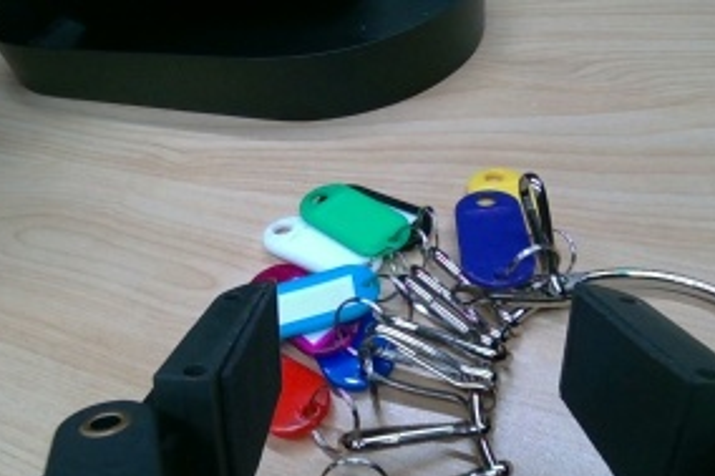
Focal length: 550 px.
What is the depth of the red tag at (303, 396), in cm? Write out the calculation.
Physical size ≈ 1.9 cm
Opposite edges: (296, 437), (308, 370)
Size in pixels = √((308 - 296)² + (437 - 370)²) = 68 px
Distance from the camera = focal length × physical size / size in pixels = 550 × 1.9 / 68 = 15.4 cm
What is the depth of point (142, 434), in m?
0.065
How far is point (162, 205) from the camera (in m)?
0.223
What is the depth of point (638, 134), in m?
0.205
